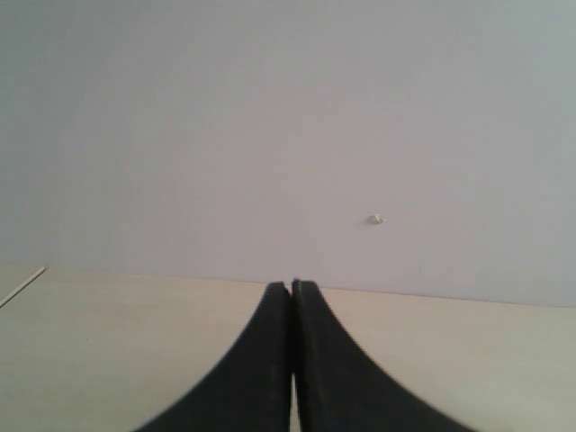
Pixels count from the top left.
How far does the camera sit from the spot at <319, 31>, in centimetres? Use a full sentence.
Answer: Measured from the camera, the spot at <319, 31> is 57.5 centimetres away.
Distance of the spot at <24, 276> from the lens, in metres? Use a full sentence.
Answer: Looking through the camera, the spot at <24, 276> is about 0.713 metres away.
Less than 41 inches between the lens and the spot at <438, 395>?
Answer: yes
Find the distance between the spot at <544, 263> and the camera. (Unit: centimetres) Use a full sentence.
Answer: From where the picture was taken, the spot at <544, 263> is about 68.7 centimetres away.
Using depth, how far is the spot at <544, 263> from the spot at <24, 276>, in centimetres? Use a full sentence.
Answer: Measured in 3D, the distance from the spot at <544, 263> to the spot at <24, 276> is 81.3 centimetres.
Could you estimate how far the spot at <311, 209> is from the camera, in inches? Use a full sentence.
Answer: The spot at <311, 209> is at a depth of 26.6 inches.
